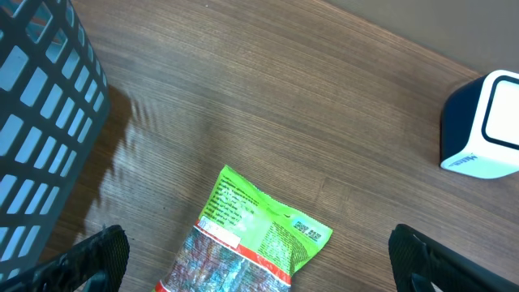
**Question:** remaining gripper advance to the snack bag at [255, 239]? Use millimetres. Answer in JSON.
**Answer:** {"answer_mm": 130}

